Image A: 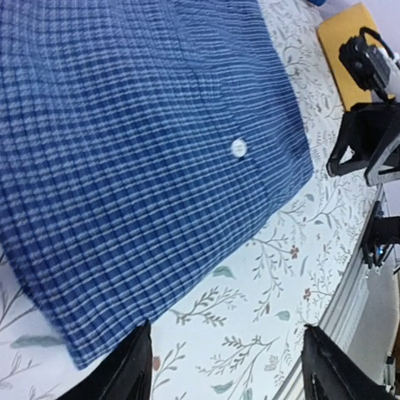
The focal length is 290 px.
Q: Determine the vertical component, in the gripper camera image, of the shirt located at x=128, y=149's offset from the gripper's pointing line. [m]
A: Up 0.045 m.
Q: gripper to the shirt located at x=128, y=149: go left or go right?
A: Left.
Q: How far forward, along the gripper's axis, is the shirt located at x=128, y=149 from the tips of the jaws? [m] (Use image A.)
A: 0.085 m.
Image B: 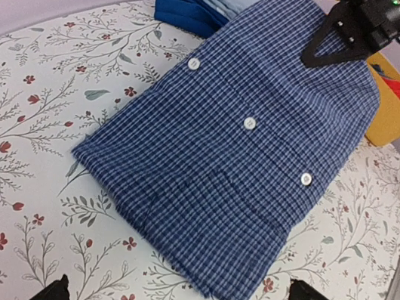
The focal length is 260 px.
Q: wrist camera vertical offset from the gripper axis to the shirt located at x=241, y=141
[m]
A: Up 0.005 m.
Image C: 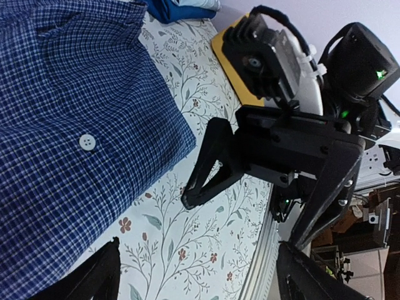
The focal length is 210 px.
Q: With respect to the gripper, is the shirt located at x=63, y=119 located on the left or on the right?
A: Left.
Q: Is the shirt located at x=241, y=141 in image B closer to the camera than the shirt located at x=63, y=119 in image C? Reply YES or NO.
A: NO.
